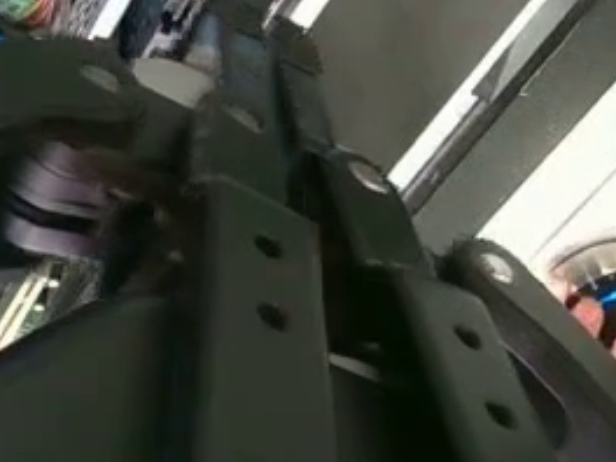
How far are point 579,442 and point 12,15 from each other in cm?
24.2

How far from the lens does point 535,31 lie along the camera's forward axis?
20.9 cm

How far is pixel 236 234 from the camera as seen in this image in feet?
0.298

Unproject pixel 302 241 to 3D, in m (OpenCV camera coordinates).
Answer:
(-0.001, 0.001, 0.096)

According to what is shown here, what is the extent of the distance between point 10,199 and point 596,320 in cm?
43.5

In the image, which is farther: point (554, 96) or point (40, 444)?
point (554, 96)

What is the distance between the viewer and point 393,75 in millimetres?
286

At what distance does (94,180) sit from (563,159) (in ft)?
1.282

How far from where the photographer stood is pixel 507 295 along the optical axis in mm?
120

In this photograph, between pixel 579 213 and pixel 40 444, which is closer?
pixel 40 444

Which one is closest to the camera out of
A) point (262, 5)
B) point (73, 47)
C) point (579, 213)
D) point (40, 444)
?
point (40, 444)

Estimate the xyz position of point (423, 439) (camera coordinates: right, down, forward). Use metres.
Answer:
(0.010, 0.019, 0.090)

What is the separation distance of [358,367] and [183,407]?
29 mm

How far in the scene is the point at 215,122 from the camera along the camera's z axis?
0.387 ft

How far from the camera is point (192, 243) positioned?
0.090m

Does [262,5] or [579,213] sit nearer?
[262,5]

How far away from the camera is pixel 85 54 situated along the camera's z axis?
0.361ft

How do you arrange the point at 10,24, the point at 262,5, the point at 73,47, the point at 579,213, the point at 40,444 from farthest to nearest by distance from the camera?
the point at 579,213, the point at 10,24, the point at 262,5, the point at 73,47, the point at 40,444

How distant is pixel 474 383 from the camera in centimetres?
9.2

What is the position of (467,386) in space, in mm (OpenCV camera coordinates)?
(15, 14, 91)

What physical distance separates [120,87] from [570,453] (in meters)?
0.067

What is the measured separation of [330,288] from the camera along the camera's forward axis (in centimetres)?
11.6

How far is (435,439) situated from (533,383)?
32 millimetres
